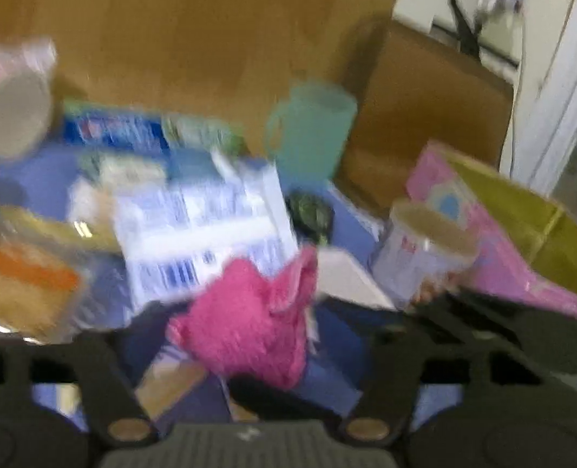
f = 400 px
Could you check which is nearer to the camera, the point at x=174, y=382 or the open pink tin at x=525, y=276?
Answer: point at x=174, y=382
Which of the point at x=203, y=3 or the point at x=0, y=318 is the shorter distance from the camera?
Answer: point at x=0, y=318
What's the camera depth reading for the point at x=20, y=86? Answer in centimeters. Roughly is fine. Just the number.
Answer: 26
Which of the point at x=219, y=31 or the point at x=452, y=8 is the shorter distance from the camera?
Answer: point at x=219, y=31
Estimate depth: the point at x=168, y=127. Answer in centimeters. Roughly is fine. Just the number.
Answer: 39
